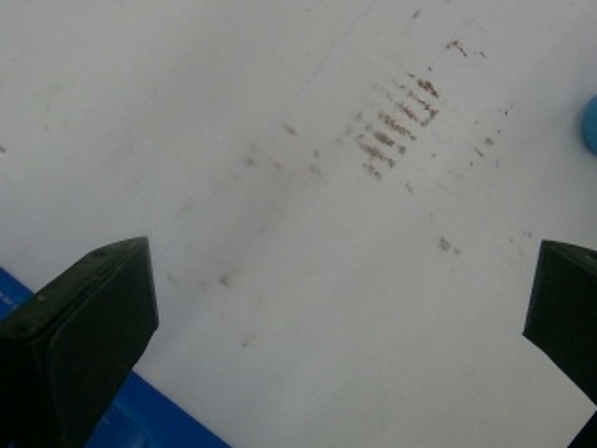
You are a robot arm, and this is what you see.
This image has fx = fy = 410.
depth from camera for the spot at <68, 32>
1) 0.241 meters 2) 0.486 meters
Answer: 1
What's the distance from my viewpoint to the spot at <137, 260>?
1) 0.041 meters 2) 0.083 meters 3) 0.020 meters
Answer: 2
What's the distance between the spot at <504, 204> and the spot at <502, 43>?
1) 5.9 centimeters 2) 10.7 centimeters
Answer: 2
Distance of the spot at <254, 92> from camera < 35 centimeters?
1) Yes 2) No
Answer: 1
